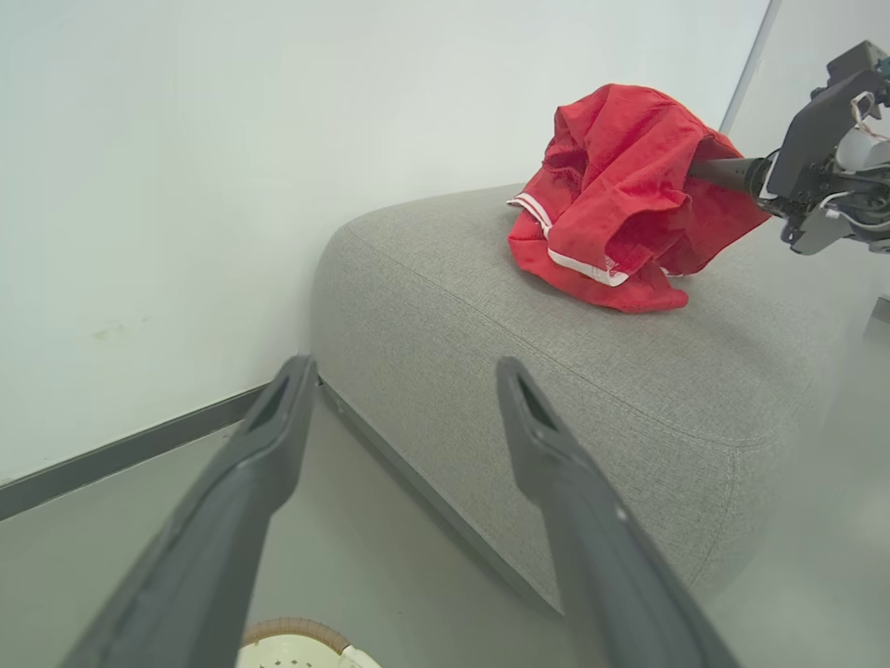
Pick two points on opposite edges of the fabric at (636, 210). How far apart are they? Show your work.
Real size ≈ 18.4 cm
Opposite edges: (588, 302), (689, 112)
Size in pixels = sqrt((689 - 588)^2 + (302 - 112)^2) = 215 px
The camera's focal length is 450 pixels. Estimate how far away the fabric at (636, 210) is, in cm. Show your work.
Distance = focal length * real size / size in pixels = 450 * 18.4 / 215 = 38.5 cm
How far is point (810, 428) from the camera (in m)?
0.391
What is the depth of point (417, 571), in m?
0.560
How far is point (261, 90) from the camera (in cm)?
49.5
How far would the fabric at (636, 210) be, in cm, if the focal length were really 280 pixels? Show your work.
Distance = focal length * real size / size in pixels = 280 * 18.4 / 215 = 24.0 cm
